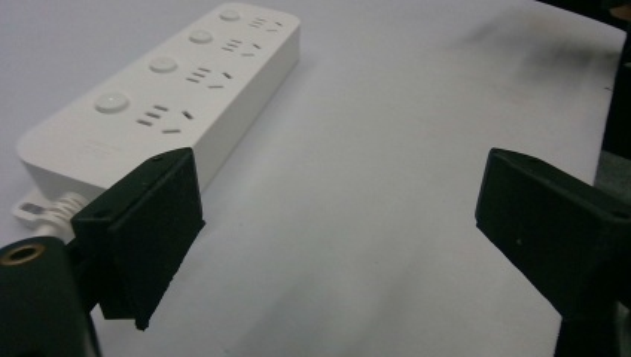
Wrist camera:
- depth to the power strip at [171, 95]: 16.4 cm
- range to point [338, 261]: 14.1 cm
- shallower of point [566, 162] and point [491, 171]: Point [491, 171]
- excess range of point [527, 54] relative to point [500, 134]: 10.8 cm
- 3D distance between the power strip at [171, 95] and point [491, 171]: 14.9 cm
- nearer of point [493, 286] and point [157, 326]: Point [157, 326]
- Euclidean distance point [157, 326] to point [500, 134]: 23.4 cm
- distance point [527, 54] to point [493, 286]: 29.9 cm
